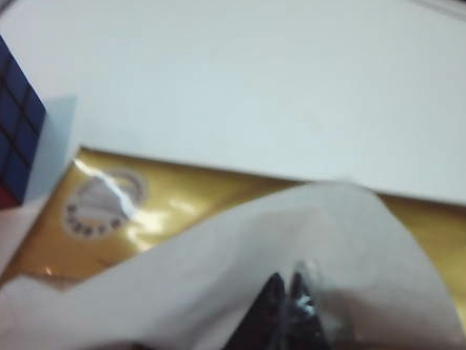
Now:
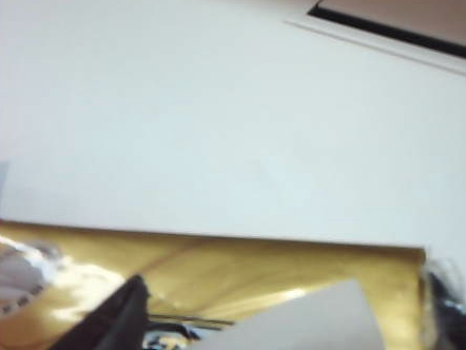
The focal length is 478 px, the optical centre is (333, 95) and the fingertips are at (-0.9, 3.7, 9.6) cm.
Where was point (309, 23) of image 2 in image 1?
out of view
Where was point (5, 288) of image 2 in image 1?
[98, 210]
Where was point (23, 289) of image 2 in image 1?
[115, 212]
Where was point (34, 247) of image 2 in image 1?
[123, 175]
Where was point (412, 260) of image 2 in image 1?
out of view
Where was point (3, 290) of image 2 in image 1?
[96, 212]
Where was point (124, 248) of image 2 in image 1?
[207, 181]
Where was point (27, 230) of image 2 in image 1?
[115, 160]
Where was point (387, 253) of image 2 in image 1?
[455, 210]
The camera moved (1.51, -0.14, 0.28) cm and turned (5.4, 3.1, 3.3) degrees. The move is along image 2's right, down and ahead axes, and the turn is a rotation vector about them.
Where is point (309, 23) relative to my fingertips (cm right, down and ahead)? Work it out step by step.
Same point in image 1: out of view, so can't triangulate
Depth ≈ 33.1 cm
Right of the camera = (x - centre x) · depth / focal length = (309 - 333) · 33.1 / 478 = -1.7 cm
Down from the camera = (y - centre y) · depth / focal length = (23 - 95) · 33.1 / 478 = -5.0 cm
Offset = (right, down, depth) - fingertips = (-1.7, -5.0, 33.1) - (-0.9, 3.7, 9.6) = (-0.8, -8.7, 23.5) cm
If I closed now, would that point be between the fingertips? no
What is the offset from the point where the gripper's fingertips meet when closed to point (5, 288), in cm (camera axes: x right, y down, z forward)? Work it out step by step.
Same point in image 1: (98, 210)
Lens distortion: small
Without the rotation = (98, 210) rotated by (-5.4, -3.1, -3.3) degrees = (66, 278)
Disparity in x = 66 - 5 = 61 px
Pixels from centre = 66 - 333 = -267 px
Depth = (focal length · move right - pixels from centre · move ahead) / disparity = (478 · 1.51 - (-267) · 0.28) / 61 = (721.78 - (-74.76)) / 61 = 796.54 / 61 = 13.1 cm
Right of the camera = (x - centre x) · depth / focal length = (5 - 333) · 13.1 / 478 = -9.0 cm
Down from the camera = (y - centre y) · depth / focal length = (288 - 95) · 13.1 / 478 = 5.3 cm
Offset = (right, down, depth) - fingertips = (-9.0, 5.3, 13.1) - (-0.9, 3.7, 9.6) = (-8.1, 1.6, 3.5) cm
If I closed now, would that point be between the fingertips? no
